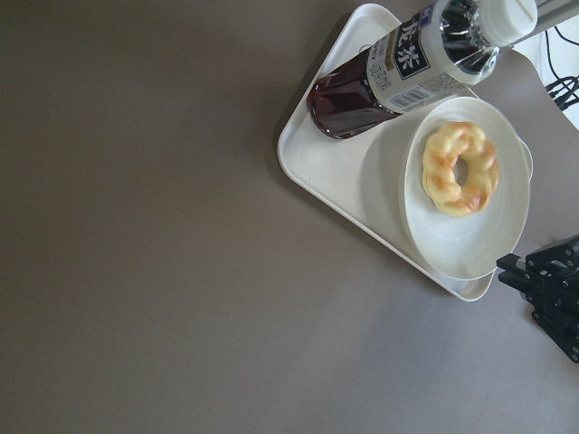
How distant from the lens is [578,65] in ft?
2.339

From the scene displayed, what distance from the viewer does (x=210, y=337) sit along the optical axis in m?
0.372

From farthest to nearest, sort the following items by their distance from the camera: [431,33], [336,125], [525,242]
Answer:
1. [525,242]
2. [336,125]
3. [431,33]

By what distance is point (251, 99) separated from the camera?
39.8 cm

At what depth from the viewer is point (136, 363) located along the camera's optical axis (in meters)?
0.345

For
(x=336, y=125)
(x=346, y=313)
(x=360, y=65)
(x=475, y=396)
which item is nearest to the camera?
(x=360, y=65)

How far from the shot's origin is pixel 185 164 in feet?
1.213

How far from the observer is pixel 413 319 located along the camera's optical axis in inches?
18.28

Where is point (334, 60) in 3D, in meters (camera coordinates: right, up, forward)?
(0.046, 0.165, 0.434)

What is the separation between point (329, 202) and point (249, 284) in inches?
4.43

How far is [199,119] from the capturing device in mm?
377

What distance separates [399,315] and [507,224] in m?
0.195

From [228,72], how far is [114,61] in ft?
0.321

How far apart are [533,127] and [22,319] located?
2.014ft

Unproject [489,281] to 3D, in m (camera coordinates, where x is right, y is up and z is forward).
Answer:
(0.239, -0.074, 0.502)

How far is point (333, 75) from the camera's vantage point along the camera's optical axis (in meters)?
0.385

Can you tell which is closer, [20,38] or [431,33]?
[431,33]

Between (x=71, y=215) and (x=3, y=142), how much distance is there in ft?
0.237

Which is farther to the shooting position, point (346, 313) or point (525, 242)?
point (525, 242)

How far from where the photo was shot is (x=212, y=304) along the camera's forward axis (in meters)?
0.374

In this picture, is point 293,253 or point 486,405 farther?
point 486,405

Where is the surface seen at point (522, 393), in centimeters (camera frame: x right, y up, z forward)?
(29.3, -22.0, 52.8)

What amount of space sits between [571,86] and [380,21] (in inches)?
16.13
